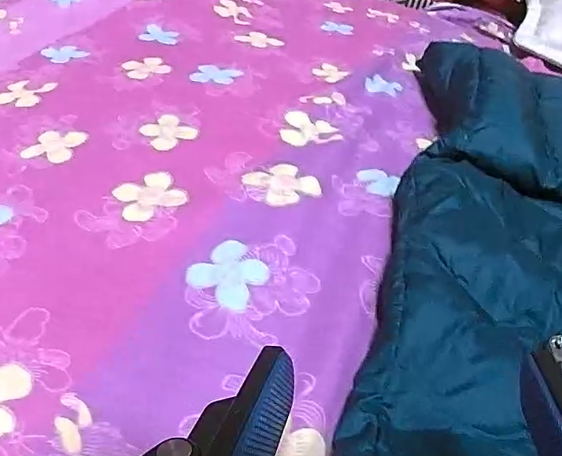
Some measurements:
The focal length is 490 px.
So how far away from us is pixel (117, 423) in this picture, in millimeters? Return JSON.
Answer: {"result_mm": 159}
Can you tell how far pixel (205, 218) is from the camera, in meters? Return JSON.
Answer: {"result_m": 0.243}
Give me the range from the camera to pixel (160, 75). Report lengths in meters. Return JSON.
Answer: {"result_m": 0.352}
